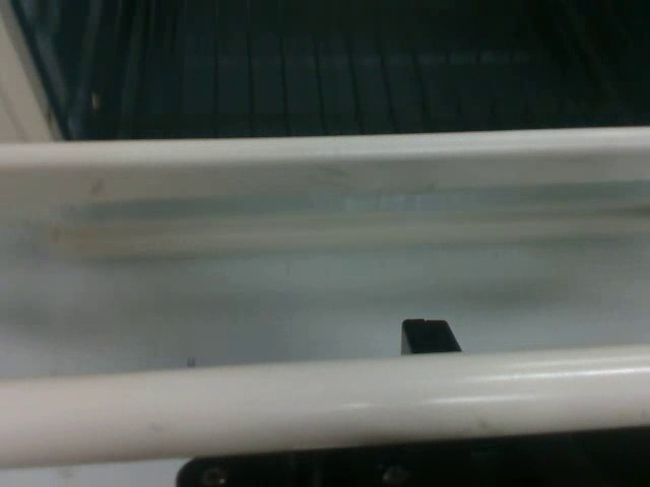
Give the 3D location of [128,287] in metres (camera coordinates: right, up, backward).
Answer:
(-0.122, -0.028, -0.382)

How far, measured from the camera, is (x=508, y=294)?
39.3cm

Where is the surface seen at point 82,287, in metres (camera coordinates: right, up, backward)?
(-0.149, -0.028, -0.381)

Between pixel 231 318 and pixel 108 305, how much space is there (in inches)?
2.94

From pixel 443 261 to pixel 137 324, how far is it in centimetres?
19.7

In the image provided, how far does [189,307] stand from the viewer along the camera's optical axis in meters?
0.377

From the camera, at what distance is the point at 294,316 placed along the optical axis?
378mm

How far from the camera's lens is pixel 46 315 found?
1.215 feet

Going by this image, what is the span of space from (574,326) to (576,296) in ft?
0.071

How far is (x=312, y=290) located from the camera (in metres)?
0.388

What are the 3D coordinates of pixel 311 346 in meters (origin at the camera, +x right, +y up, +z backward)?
(-0.009, -0.062, -0.367)

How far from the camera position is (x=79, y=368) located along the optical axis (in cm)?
35.3

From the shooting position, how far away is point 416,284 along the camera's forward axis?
394 mm

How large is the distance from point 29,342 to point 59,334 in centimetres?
1.6

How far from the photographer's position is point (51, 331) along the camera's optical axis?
365 millimetres

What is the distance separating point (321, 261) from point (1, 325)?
19.5cm

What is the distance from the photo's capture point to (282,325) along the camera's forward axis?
374mm

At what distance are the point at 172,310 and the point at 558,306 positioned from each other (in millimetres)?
240
